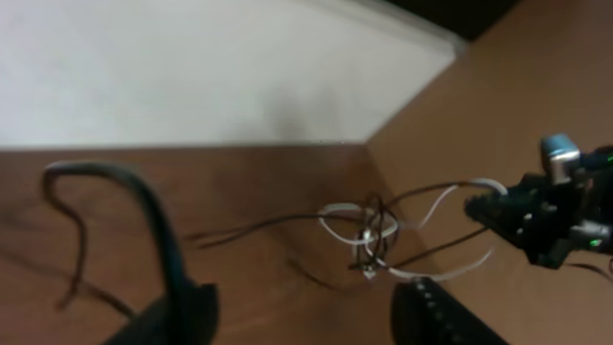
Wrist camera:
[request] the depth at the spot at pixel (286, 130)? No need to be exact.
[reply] 91 cm
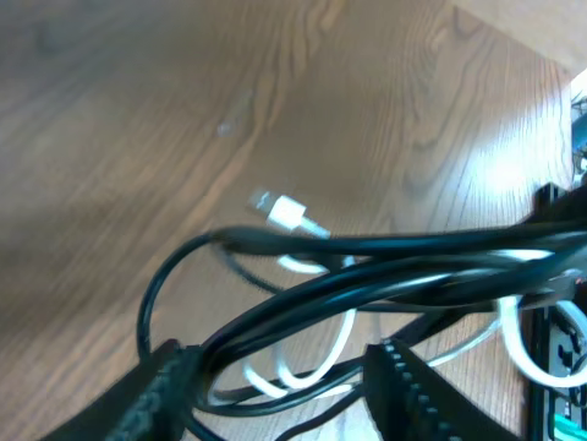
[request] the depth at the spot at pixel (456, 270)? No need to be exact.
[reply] 11 cm
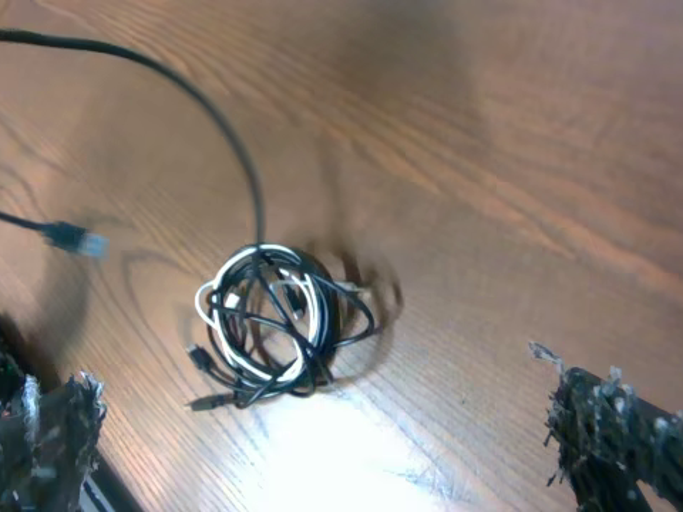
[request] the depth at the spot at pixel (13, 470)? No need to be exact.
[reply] 7 cm
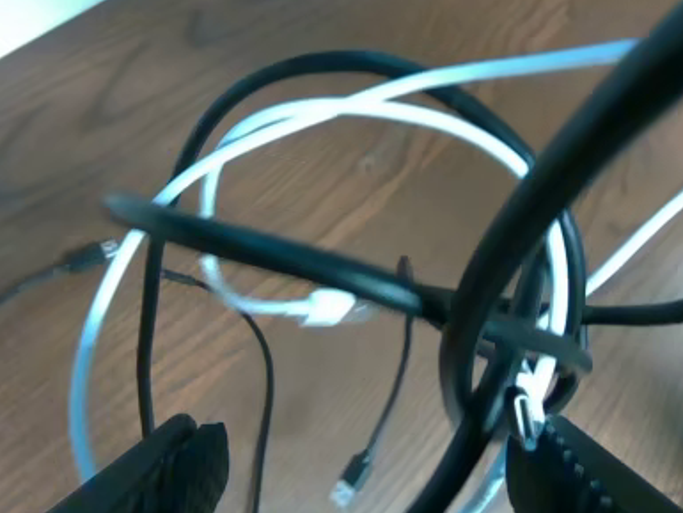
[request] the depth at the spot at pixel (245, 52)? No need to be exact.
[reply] 59 cm
